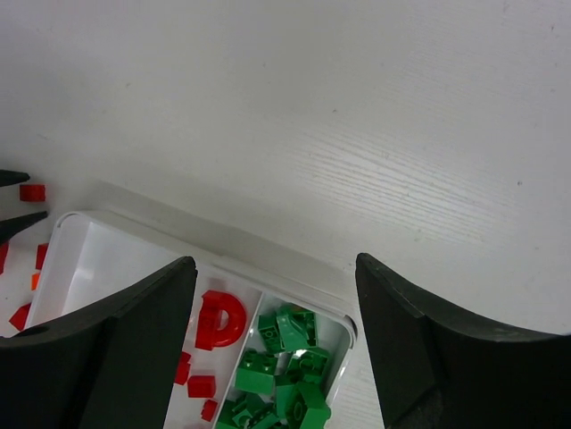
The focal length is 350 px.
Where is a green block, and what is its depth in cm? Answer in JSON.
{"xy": [256, 368], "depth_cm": 29.7}
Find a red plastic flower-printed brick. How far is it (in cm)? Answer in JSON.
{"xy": [201, 386], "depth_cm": 32.1}
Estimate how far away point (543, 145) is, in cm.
30.2
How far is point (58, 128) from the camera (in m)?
0.33
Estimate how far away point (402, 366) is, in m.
0.09
